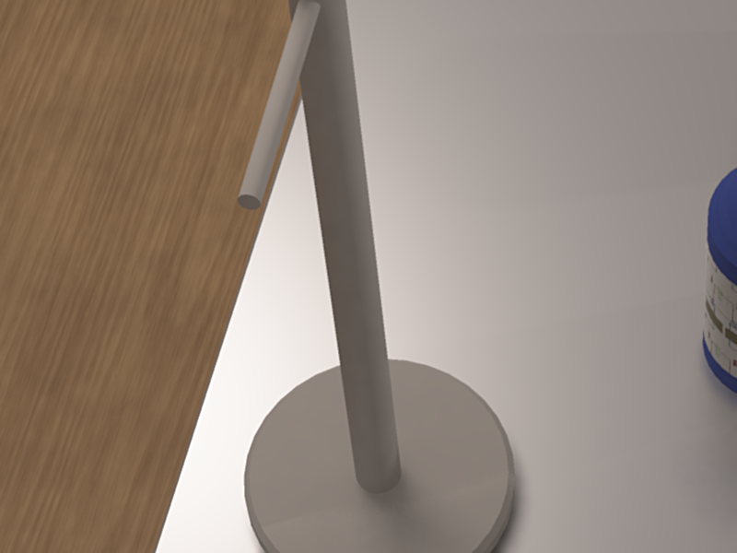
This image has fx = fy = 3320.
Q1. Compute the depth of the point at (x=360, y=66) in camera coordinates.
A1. about 171 centimetres

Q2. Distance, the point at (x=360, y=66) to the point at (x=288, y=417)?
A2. about 22 centimetres

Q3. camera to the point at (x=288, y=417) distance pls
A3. about 159 centimetres

